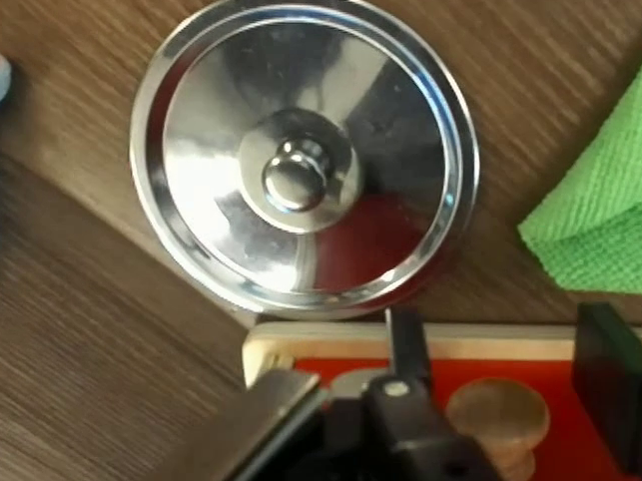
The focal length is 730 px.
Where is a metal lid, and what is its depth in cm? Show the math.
Position in the image: (216, 130)
Edge pixels: (129, 153), (479, 153)
Apparent size = 479 - 129 = 350 px
Actual size ~ 10.1 cm
Distance = focal length * actual size / apparent size = 730 * 10.1 / 350 = 21.1 cm
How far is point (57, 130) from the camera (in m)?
0.214
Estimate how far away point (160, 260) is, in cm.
23.1
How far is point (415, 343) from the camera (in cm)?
14.7
